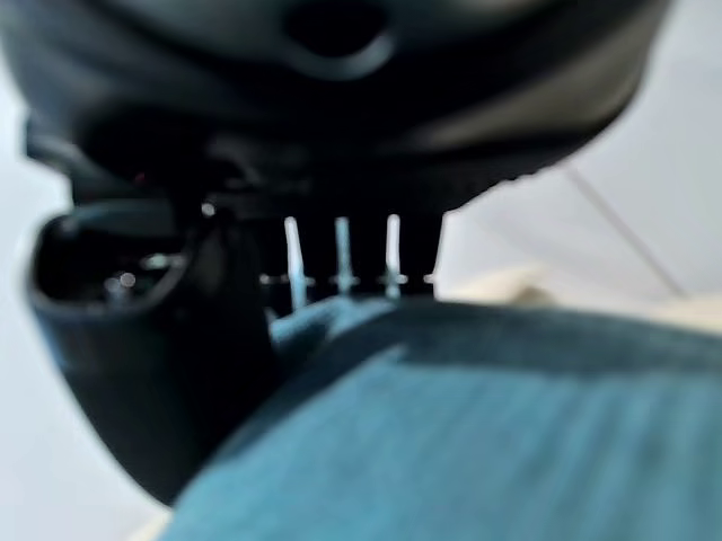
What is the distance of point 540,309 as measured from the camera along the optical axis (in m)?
0.081

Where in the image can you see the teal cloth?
(451, 438)

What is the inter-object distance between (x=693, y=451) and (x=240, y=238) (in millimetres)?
78

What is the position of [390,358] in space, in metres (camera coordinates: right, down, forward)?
(0.006, 0.016, 0.070)

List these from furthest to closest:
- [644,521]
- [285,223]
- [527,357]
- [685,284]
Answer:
[685,284] > [285,223] > [527,357] > [644,521]

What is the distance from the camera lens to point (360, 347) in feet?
0.243

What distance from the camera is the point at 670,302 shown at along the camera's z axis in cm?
59.8

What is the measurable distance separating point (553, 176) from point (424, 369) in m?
0.717

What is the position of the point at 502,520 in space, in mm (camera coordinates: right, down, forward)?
(19, 32, 46)

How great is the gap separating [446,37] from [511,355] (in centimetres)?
5.5

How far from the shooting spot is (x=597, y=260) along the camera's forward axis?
61.9 cm

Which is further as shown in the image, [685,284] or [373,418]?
[685,284]

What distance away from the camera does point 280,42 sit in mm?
40

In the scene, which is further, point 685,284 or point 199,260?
point 685,284

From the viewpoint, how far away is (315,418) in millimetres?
61

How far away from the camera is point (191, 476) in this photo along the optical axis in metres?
0.061

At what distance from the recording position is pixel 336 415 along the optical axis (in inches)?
2.39
